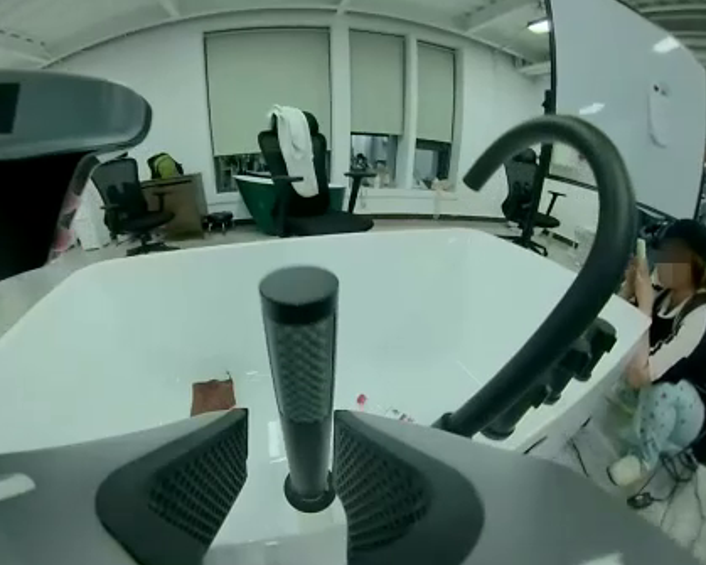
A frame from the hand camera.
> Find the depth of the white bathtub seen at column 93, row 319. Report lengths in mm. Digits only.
523
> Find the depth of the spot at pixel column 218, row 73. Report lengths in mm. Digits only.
2241
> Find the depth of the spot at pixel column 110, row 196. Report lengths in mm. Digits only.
1554
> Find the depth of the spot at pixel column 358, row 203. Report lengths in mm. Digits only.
3411
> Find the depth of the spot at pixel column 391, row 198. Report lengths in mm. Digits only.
3487
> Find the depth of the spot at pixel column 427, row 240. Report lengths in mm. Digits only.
946
